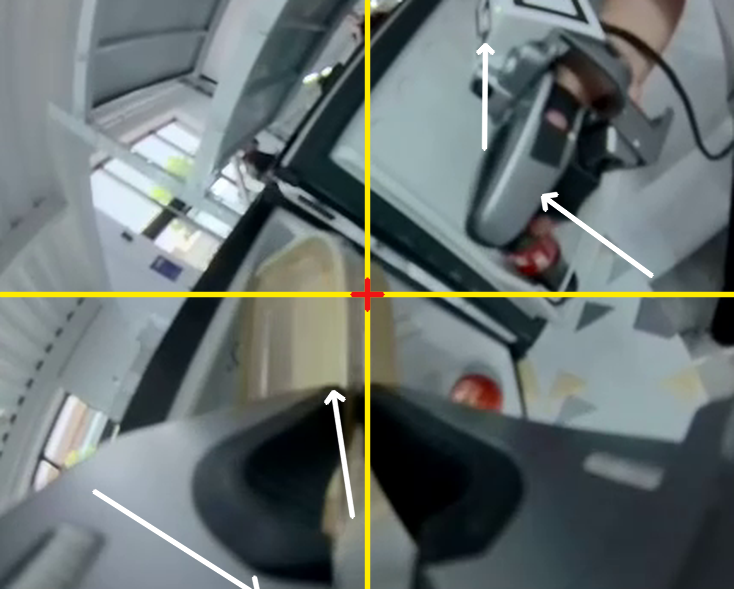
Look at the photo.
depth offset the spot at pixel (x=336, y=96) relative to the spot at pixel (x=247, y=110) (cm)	-30.2
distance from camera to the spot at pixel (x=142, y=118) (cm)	280.3
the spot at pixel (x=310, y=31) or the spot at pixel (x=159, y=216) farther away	spot at pixel (x=159, y=216)
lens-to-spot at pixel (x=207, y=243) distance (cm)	363.7
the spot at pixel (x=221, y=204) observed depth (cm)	59.9
